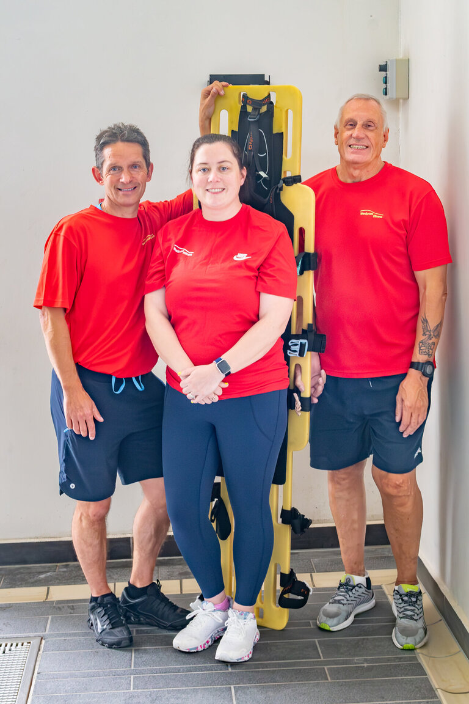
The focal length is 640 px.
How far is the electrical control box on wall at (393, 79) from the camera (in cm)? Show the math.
Opposite edges: (393, 58), (393, 99)
Real span ≈ 17.2 cm
Apparent span = 99 − 58 = 41 px
Distance from the camera = focal length × real span / apparent span = 640 × 17.2 / 41 = 268.5 cm
